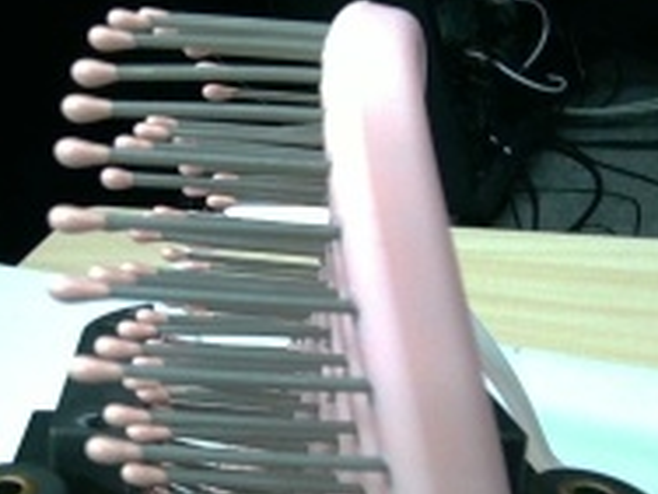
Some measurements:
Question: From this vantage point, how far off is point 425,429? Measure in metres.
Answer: 0.06 metres.

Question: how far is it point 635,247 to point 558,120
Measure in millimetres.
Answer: 1263 millimetres.

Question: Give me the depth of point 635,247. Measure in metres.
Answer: 0.37 metres.

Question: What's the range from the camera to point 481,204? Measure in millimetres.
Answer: 1411 millimetres.

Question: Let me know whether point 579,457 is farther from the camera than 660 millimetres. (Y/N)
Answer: N.

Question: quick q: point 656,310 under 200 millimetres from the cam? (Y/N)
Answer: N.

